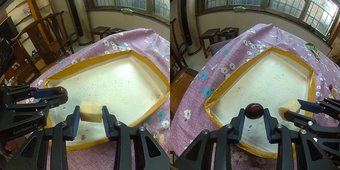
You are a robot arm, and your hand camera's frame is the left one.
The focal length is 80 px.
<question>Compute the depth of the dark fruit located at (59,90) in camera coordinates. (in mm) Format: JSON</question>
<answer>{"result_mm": 146}</answer>
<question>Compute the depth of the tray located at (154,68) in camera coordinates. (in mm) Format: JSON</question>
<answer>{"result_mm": 149}</answer>
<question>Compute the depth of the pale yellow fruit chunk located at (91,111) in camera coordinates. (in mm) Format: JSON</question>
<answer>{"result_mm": 112}</answer>
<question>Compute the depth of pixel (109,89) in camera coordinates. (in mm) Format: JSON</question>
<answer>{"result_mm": 192}</answer>
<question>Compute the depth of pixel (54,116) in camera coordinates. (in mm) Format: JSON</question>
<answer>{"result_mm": 179}</answer>
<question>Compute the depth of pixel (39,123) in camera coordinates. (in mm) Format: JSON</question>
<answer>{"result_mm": 74}</answer>
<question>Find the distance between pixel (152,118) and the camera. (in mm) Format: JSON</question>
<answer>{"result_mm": 122}</answer>
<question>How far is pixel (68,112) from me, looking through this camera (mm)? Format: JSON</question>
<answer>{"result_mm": 181}</answer>
